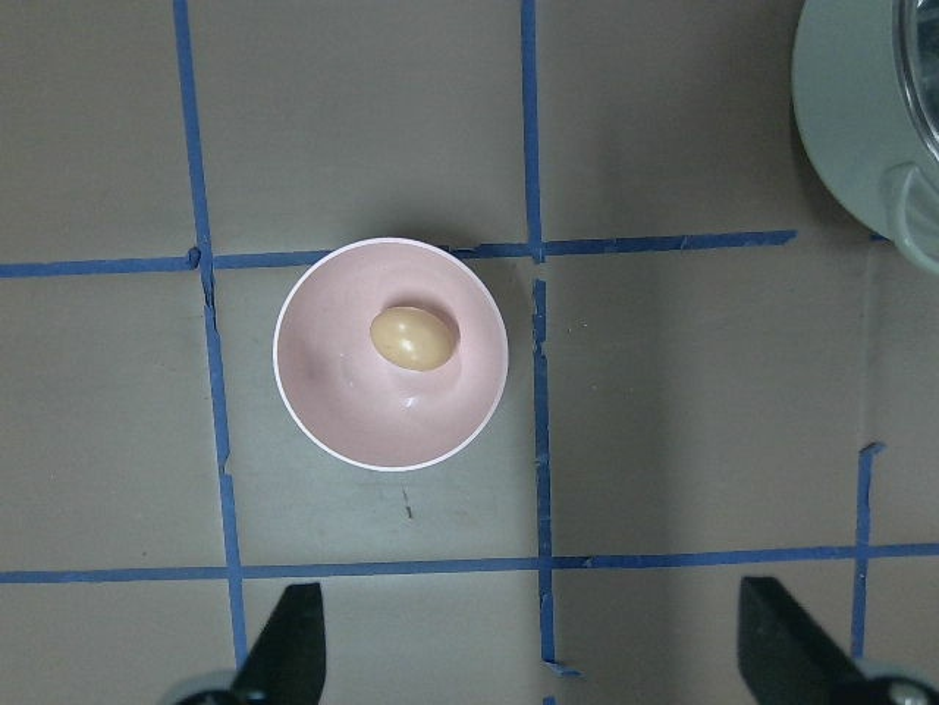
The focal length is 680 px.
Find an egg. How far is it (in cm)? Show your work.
Pixel: (413, 338)
Opposite edges: (374, 319), (450, 357)
Span in pixels = sqrt((450 - 374)^2 + (357 - 319)^2) = 85 px
Physical span ≈ 5.8 cm
Depth = focal length * physical span / span in pixels = 680 * 5.8 / 85 = 46.4 cm
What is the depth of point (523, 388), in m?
0.492
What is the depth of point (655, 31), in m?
0.457
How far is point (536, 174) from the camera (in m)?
0.470
